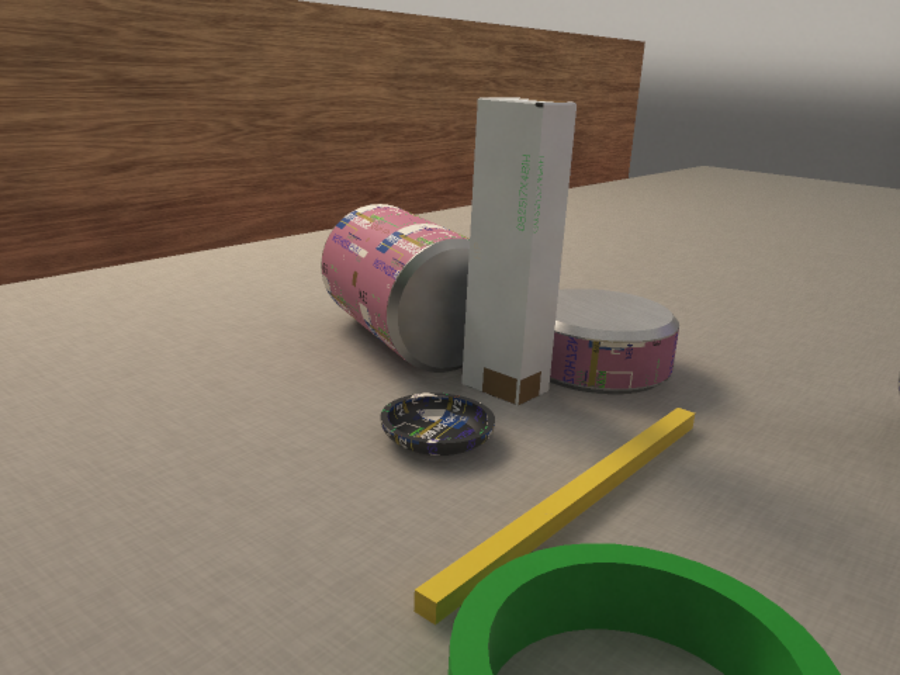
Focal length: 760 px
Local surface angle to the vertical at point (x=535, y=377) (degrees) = 0
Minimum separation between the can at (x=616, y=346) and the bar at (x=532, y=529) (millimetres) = 32
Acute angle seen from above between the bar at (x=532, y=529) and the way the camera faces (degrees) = 39
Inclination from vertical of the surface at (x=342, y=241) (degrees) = 33
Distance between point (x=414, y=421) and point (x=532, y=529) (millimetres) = 103
